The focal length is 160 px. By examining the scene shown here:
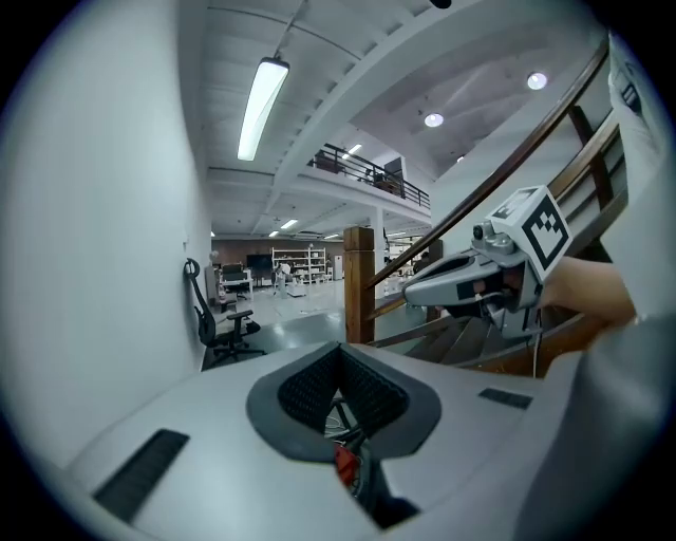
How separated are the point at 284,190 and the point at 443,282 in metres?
3.084

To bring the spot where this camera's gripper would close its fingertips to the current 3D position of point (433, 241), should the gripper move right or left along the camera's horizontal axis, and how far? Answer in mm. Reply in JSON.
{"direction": "right", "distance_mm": 437}

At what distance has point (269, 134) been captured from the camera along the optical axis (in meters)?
1.479

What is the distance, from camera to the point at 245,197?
124.84 inches

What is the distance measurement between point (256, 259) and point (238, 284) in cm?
113.2

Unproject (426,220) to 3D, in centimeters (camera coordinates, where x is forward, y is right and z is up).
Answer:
(517.9, 316.5, 169.0)

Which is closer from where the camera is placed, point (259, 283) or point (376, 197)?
point (376, 197)

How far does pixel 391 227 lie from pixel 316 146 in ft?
13.555

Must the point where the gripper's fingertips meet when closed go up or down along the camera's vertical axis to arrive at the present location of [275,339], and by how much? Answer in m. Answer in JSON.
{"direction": "down", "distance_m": 0.967}

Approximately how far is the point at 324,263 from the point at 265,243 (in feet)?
7.841

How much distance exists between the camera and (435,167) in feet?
17.760

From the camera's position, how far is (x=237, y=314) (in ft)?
4.182

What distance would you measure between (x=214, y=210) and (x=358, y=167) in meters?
3.953

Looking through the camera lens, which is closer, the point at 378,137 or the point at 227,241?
the point at 378,137

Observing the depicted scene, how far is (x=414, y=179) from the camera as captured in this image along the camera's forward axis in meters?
5.384

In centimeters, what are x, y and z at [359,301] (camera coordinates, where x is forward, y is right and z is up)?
(101.2, 14.1, -22.2)

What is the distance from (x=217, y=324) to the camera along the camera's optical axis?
1.239 m

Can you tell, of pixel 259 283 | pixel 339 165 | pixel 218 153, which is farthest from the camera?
pixel 259 283

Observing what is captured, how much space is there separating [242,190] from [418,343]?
3988 millimetres

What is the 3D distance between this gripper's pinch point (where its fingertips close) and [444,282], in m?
0.111

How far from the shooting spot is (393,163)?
5263 mm

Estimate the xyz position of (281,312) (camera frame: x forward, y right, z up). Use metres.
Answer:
(3.543, -1.313, -1.049)

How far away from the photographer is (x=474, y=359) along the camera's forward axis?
0.590 metres

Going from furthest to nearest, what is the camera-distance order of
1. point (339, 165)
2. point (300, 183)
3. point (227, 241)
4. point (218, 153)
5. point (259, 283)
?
1. point (259, 283)
2. point (227, 241)
3. point (339, 165)
4. point (300, 183)
5. point (218, 153)

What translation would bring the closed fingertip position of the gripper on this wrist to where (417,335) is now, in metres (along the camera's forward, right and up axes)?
(0.634, 0.408, -0.301)

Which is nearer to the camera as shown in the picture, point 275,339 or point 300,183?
point 275,339

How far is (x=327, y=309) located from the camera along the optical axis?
138.43 inches
